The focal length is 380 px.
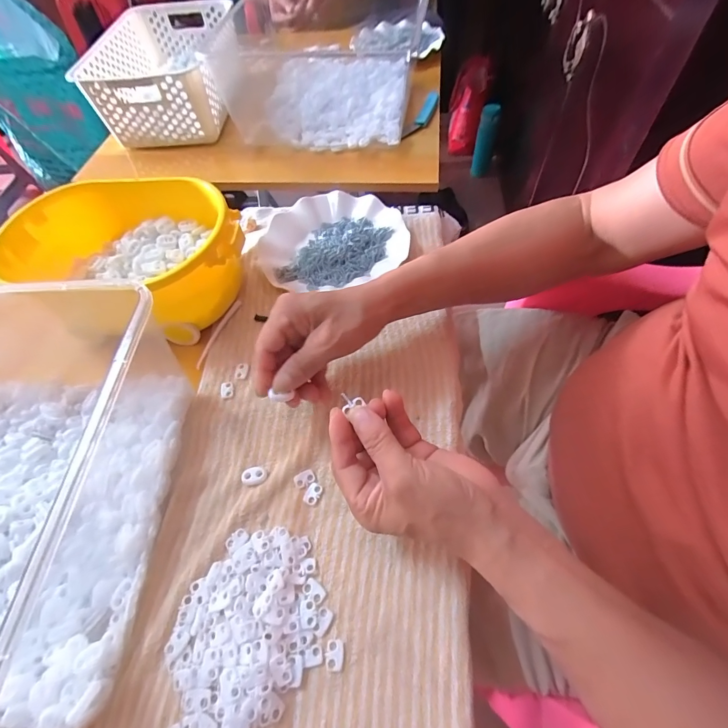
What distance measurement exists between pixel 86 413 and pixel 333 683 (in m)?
0.32

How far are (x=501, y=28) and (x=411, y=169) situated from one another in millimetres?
947

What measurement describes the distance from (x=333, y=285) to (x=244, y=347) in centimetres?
12.6

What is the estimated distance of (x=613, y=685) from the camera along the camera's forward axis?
0.20 metres

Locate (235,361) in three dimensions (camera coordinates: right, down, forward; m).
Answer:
(-0.139, -0.003, 0.411)

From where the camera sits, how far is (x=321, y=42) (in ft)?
2.97

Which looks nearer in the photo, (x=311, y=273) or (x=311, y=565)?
(x=311, y=565)

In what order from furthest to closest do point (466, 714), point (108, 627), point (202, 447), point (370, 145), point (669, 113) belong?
point (370, 145) > point (669, 113) > point (202, 447) > point (108, 627) > point (466, 714)

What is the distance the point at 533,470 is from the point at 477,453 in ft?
0.32

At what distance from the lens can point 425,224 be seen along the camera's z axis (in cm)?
50.9

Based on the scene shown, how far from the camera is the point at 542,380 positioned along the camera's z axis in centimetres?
45.9

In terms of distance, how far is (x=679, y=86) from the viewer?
395mm

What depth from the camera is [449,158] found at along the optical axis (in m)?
1.47

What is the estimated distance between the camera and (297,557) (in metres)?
0.30

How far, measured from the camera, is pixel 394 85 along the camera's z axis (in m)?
0.66

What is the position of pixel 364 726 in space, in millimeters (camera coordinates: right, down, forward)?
(0, 242, 253)

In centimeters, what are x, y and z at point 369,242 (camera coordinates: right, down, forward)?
(0.6, -15.2, 47.5)

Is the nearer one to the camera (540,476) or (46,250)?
(540,476)

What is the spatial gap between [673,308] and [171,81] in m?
0.70

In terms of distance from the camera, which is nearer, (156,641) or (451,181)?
(156,641)

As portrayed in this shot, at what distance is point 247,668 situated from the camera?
265 millimetres

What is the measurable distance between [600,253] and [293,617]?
16.39 inches

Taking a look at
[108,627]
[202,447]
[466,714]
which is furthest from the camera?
[202,447]
